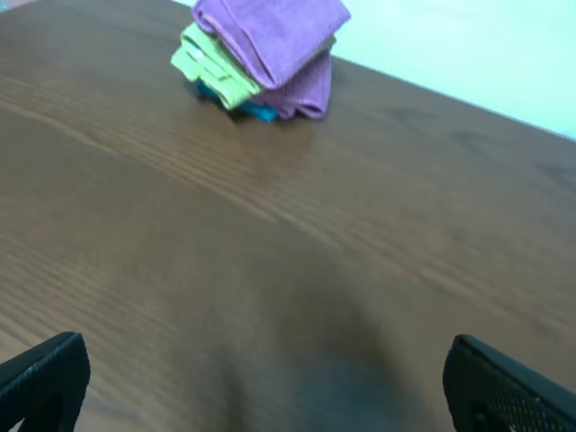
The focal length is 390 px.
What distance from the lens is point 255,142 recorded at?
0.407 meters

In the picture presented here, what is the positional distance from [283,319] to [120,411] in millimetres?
118

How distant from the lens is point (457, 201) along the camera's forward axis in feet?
1.343

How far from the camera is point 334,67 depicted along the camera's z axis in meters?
0.554

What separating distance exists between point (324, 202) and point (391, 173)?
96 mm

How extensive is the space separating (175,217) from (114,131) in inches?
5.05

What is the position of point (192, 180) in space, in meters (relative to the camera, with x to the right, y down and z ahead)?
(-0.088, -0.032, 0.352)

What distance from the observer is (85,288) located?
0.858 ft

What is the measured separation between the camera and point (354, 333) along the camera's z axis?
11.17 inches

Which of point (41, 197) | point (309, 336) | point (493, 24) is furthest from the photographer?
point (493, 24)

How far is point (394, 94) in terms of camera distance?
1.758 ft

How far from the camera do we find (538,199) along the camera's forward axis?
439 millimetres

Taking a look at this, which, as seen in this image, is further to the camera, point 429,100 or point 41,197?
point 429,100

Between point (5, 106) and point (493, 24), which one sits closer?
point (5, 106)

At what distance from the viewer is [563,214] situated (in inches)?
16.93

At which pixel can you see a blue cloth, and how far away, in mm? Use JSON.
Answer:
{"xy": [261, 112], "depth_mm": 428}

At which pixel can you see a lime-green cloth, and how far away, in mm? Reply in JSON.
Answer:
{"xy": [207, 66], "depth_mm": 379}

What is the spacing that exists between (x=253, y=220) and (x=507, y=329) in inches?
8.64

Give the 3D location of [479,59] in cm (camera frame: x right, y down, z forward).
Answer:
(25.9, -21.3, 54.3)
